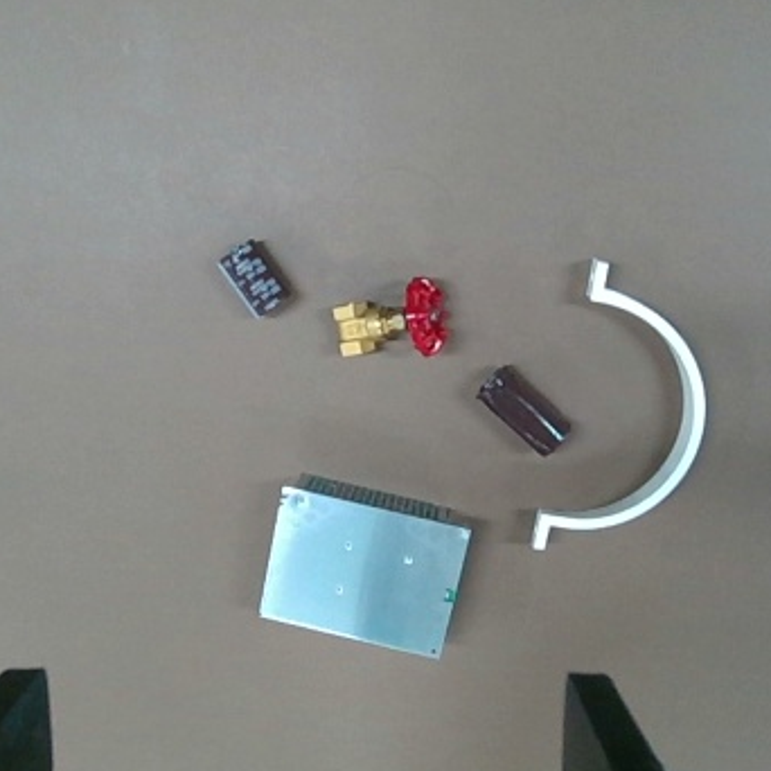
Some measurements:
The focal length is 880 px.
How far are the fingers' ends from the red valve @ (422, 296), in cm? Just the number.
41.3

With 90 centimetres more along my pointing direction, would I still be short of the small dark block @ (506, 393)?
no

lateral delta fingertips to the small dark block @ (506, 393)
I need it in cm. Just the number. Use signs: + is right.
+10.5

